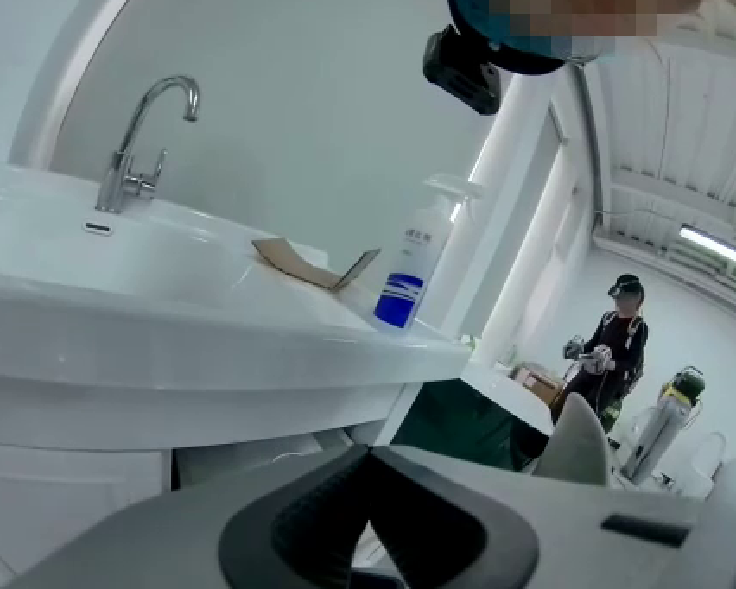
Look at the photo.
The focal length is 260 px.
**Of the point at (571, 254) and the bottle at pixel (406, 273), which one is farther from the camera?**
The point at (571, 254) is more distant.

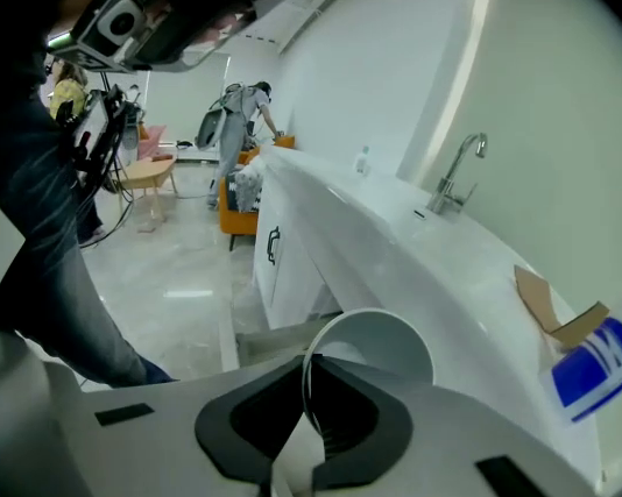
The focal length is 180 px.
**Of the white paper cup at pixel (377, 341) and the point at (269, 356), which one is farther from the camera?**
The point at (269, 356) is more distant.

